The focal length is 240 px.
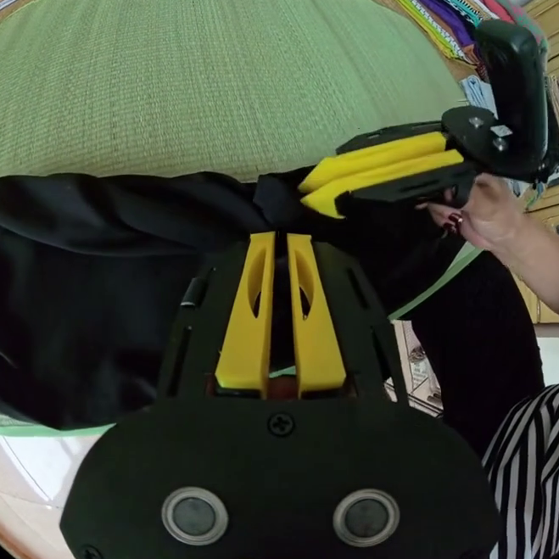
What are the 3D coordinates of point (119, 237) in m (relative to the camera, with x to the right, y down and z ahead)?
(-0.152, -0.035, 0.194)

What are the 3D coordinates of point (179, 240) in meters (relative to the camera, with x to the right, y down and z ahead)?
(-0.096, -0.036, 0.216)

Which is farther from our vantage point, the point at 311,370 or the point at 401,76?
the point at 401,76

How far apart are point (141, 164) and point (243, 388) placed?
0.855 feet

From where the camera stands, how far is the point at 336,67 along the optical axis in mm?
311

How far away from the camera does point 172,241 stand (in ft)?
0.710

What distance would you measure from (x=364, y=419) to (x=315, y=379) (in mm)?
19

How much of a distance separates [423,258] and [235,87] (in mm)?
365

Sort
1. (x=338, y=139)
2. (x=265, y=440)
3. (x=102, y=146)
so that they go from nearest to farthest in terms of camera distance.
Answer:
1. (x=265, y=440)
2. (x=102, y=146)
3. (x=338, y=139)

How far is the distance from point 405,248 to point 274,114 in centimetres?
25.9

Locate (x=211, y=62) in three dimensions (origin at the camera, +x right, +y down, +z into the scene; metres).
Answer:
(-0.099, -0.302, 0.240)

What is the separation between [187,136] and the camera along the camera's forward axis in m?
0.235

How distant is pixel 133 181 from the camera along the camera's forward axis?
0.657 ft

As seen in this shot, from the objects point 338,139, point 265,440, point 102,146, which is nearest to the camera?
point 265,440

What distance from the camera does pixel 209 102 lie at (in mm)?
243

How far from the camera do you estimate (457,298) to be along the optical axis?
0.401 metres

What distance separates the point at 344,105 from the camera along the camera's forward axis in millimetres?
312

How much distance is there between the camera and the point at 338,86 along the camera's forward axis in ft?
1.018

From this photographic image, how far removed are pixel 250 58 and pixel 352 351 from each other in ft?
1.326

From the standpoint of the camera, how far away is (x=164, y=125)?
225 millimetres

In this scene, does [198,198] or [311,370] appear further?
[198,198]

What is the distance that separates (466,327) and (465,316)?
2.1cm

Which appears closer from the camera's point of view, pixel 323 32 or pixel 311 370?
pixel 311 370
